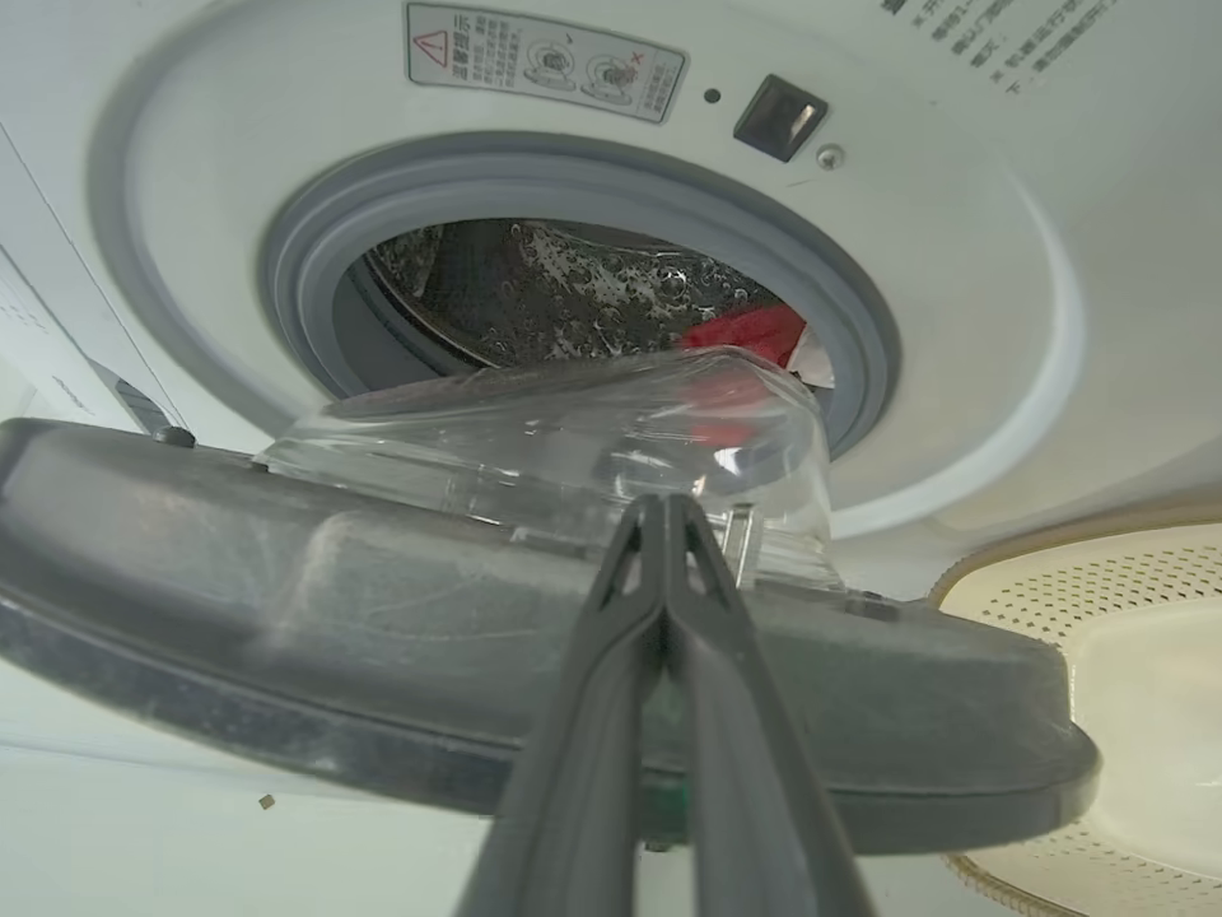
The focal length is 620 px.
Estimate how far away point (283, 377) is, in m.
0.367
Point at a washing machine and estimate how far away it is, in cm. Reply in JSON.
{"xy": [1085, 208], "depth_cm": 16.5}
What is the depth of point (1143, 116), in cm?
13.9
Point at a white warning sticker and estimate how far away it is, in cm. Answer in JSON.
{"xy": [480, 49], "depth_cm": 17.6}
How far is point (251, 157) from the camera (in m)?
0.225
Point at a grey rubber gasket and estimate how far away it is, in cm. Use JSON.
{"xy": [463, 176], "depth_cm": 21.7}
